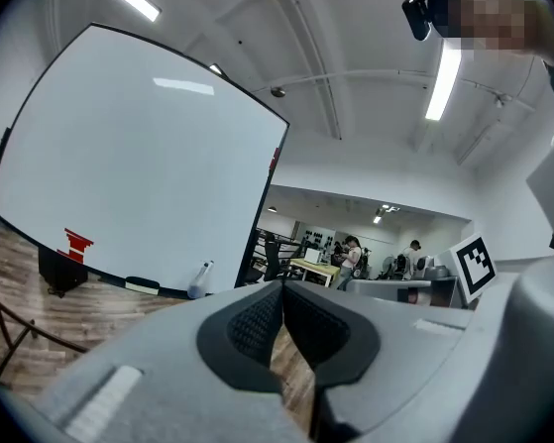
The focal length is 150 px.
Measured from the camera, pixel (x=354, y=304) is 7 centimeters away.
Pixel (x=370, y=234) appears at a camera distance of 388 centimeters.
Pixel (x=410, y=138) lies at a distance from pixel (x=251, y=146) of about 321 centimeters.
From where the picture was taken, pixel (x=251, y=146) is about 60 centimeters away.
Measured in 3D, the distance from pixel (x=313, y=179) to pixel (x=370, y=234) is 245 centimeters.
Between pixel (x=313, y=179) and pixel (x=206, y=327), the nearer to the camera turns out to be pixel (x=206, y=327).
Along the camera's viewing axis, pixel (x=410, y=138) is 197 centimeters out.
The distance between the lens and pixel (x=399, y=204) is 215 centimeters.
